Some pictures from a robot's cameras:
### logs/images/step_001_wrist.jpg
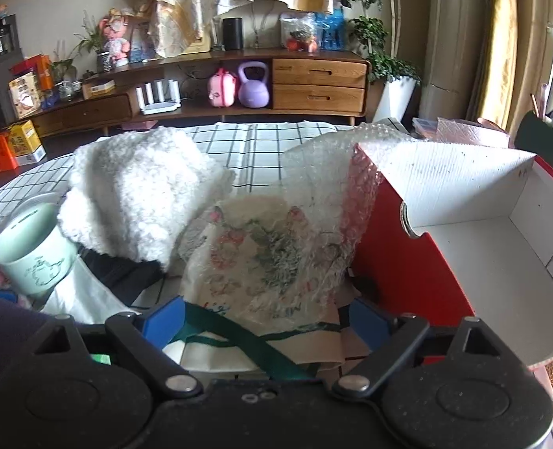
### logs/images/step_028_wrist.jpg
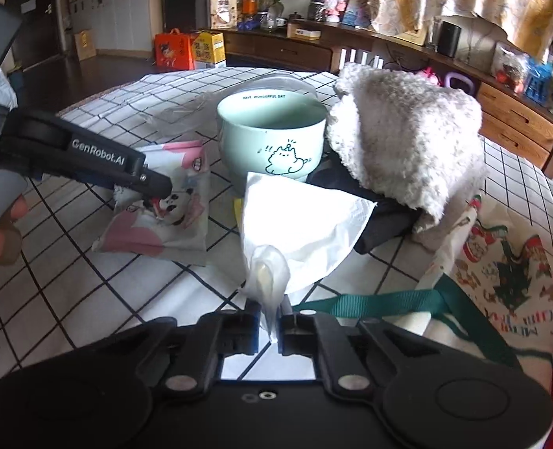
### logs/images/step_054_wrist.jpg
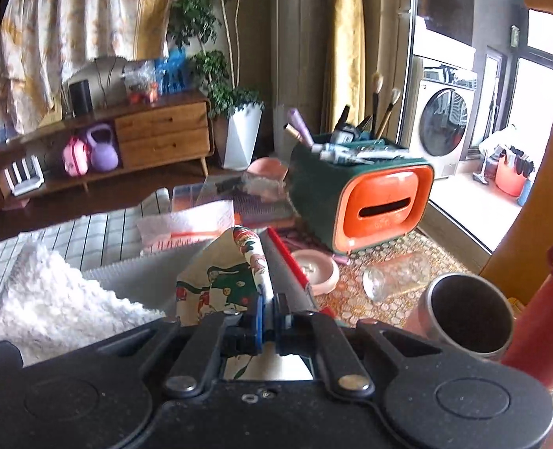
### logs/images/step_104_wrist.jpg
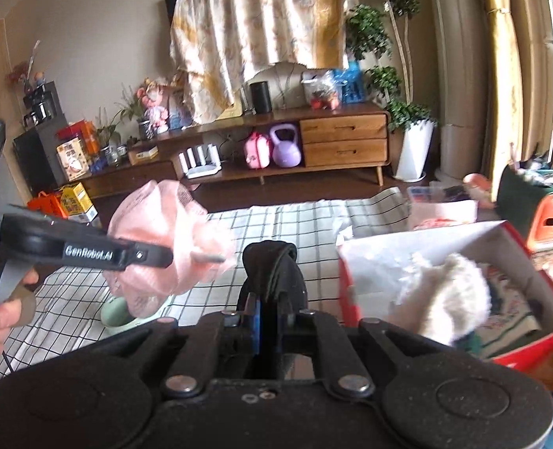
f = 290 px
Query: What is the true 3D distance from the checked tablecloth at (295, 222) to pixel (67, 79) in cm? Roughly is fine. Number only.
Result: 244
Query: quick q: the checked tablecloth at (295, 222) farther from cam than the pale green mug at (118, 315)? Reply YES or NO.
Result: YES
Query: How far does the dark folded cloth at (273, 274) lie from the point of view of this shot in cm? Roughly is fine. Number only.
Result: 13
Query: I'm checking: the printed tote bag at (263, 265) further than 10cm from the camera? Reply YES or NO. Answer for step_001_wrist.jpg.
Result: YES
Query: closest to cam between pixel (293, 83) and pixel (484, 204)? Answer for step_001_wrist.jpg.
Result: pixel (484, 204)
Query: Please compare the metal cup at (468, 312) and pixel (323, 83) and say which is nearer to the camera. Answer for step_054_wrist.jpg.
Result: metal cup at (468, 312)
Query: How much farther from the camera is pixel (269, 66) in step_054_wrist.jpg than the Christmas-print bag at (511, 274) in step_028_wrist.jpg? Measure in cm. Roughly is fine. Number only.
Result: 134
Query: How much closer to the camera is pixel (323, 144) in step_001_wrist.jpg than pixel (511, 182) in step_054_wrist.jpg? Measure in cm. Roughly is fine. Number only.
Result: 139
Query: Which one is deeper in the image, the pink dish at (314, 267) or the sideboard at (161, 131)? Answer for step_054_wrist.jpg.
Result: sideboard
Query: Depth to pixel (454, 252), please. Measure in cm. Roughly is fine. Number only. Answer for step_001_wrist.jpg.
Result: 27
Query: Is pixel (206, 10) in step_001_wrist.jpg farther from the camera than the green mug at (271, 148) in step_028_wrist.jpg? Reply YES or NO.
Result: YES
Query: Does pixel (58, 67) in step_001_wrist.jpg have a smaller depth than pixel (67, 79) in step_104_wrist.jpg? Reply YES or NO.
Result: YES
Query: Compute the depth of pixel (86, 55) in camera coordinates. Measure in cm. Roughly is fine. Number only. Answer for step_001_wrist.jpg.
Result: 144
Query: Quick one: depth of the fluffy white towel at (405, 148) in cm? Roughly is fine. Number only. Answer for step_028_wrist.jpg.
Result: 19
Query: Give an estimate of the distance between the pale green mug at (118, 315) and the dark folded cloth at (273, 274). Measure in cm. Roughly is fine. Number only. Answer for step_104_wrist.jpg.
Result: 38
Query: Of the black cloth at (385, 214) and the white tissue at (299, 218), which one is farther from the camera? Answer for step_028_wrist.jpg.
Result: black cloth
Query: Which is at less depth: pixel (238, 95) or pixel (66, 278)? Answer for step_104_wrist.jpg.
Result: pixel (66, 278)
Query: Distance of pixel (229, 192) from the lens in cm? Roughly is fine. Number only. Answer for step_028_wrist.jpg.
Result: 25
